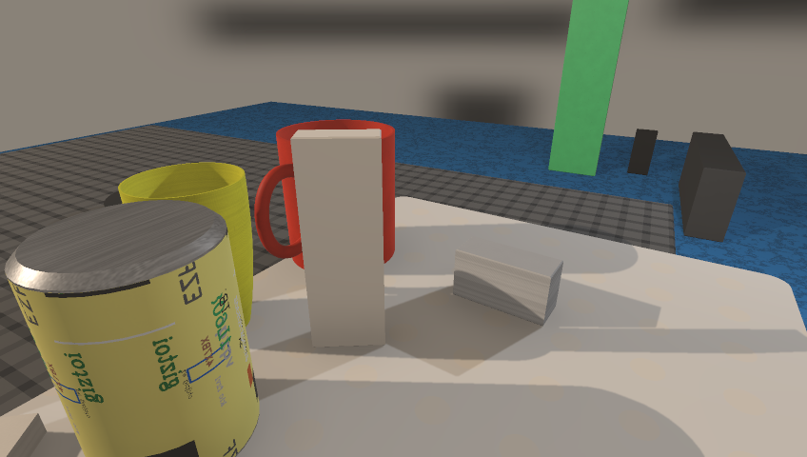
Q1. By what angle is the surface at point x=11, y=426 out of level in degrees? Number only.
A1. 0

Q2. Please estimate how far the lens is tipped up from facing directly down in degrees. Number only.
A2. 65

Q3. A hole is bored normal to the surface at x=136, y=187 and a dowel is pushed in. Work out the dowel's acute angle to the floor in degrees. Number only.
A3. 0

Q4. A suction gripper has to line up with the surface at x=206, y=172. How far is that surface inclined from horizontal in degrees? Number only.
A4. 90

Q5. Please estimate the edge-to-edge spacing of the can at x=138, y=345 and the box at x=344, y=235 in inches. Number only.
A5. 1.7

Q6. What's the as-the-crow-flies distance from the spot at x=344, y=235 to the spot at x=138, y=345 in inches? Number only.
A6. 4.5

